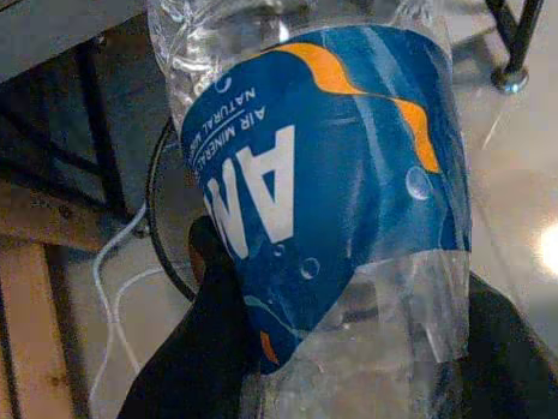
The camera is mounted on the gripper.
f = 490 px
Is the gap between the camera and the spot at pixel column 307, row 156 smaller than 4.9 cm? Format: JSON
Answer: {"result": false}
Report the depth value at the spot at pixel column 529, row 203. Report lengths in centimeters. Format: JSON
Answer: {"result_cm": 60.2}
Work out how far the spot at pixel column 5, row 281 is from the camera's viewpoint. Report lengths in centimeters. Format: JSON
Answer: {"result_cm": 66.4}
how far away is the spot at pixel column 307, row 156 from the spot at pixel column 5, row 281
Report lengths in centimeters. Format: JSON
Answer: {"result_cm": 71.0}
what is distance of the spot at pixel column 69, row 29 to the camera
Report lengths in centimeters. Format: JSON
Answer: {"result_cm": 44.8}
How far does the spot at pixel column 425, row 316 lie from the point of view of this shot, in centimeters? Format: JSON
Answer: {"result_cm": 6.3}
What's the z-distance of the spot at pixel column 295, row 12 from the camera, in centimeters? Format: JSON
Answer: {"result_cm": 7.6}
What's the distance from my viewpoint to the spot at pixel column 105, row 159, in centimeters? Format: JSON
Answer: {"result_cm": 72.3}
